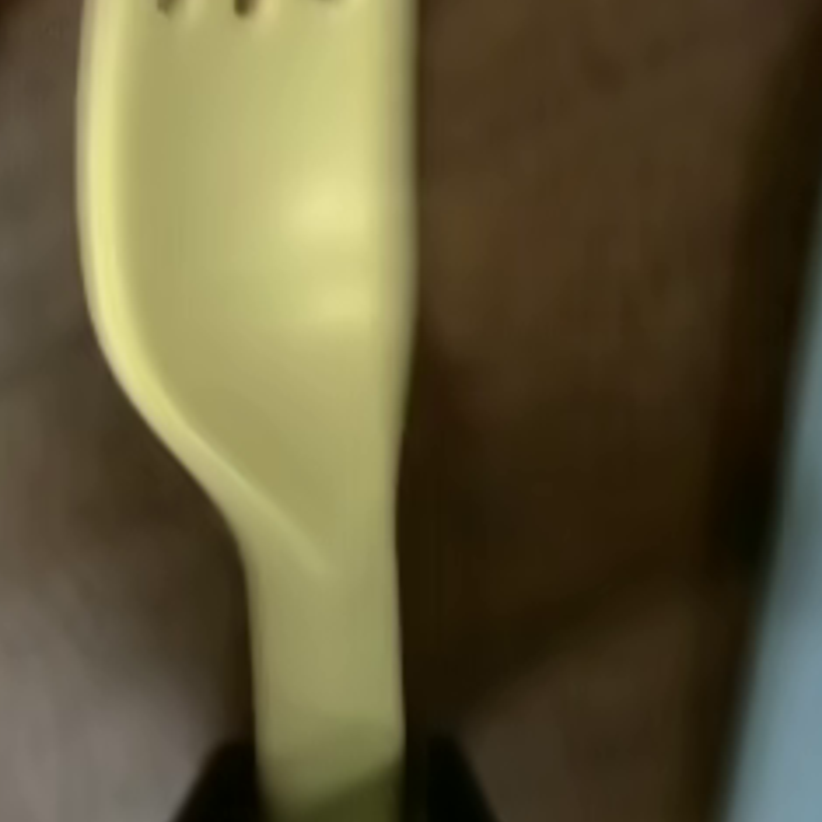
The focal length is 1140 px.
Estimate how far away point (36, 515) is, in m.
0.092
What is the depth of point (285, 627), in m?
0.094
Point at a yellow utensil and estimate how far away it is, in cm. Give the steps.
Position in the image: (246, 92)
Edges: (125, 383), (405, 389)
Size in pixels = sqrt((405 - 125)^2 + (389 - 383)^2) = 280 px
True size ≈ 2.1 cm
Depth = focal length * true size / size in pixels = 1140 * 2.1 / 280 = 8.6 cm
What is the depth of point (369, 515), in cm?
9.1
